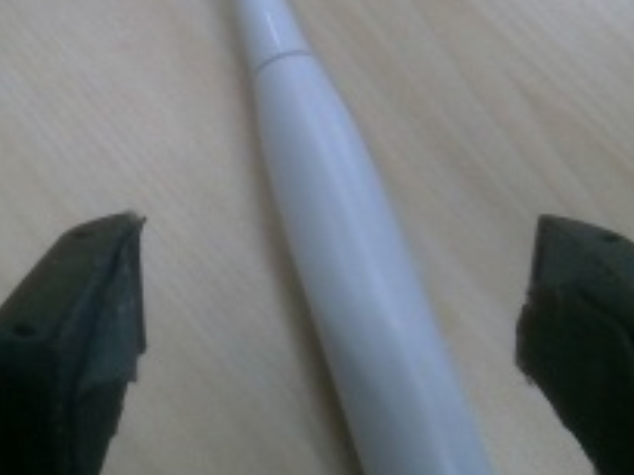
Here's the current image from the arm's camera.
Would you say the point at 362,97 or the point at 169,358 is farther from the camera?
The point at 362,97, I'd say.

camera to the point at 101,91 distance pls
In cm, please. Roughly is fine.
Roughly 17 centimetres.

If I'm looking through this camera, how far away is the point at 113,119 (cm)? Roughly is fine.
I'd say 17 centimetres.

Estimate how far from the lens the point at 340,7 is. In cm, please. Roughly is fine.
The camera is 20 centimetres from the point at 340,7.

How far back from the lens is the point at 489,32 (cm)? Roughly is fine.
20 centimetres from the camera.

